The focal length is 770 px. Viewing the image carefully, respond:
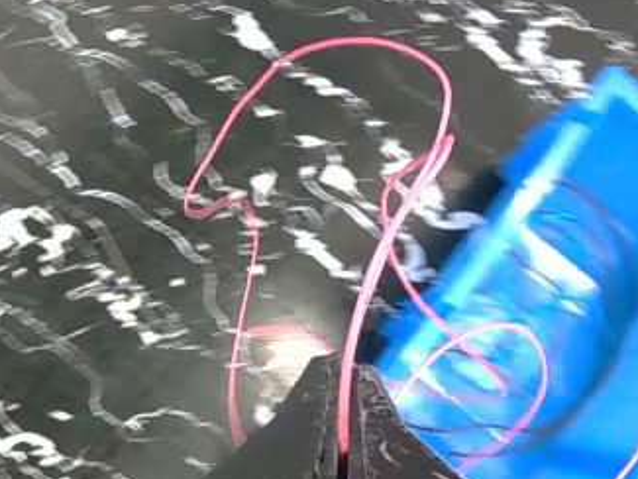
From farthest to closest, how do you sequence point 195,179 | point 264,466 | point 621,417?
point 195,179 → point 621,417 → point 264,466

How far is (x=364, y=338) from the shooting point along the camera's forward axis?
19.06 inches

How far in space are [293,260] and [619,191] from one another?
218mm

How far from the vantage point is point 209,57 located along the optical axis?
50.3 centimetres

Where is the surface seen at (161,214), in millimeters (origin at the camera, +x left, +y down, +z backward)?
(96, -15, -479)

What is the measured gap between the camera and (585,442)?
454 mm

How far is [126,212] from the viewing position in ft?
1.563

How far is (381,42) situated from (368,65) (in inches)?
0.79

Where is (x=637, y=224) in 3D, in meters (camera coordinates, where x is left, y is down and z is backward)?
(-0.217, -0.010, -0.511)

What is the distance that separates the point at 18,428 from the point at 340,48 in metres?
0.311

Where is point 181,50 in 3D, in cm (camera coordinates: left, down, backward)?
(8.7, -12.1, -50.1)

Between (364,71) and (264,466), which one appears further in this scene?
(364,71)

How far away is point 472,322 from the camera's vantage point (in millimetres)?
492

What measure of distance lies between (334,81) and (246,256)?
0.430ft

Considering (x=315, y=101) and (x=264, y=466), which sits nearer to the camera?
(x=264, y=466)

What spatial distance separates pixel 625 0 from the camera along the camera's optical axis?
558 millimetres

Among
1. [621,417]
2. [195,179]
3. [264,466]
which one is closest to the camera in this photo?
[264,466]

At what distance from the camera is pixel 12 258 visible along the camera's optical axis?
1.514 feet

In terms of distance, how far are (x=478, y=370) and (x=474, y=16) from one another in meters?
0.245

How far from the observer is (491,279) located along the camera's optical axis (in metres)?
0.500

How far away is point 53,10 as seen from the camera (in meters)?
0.494
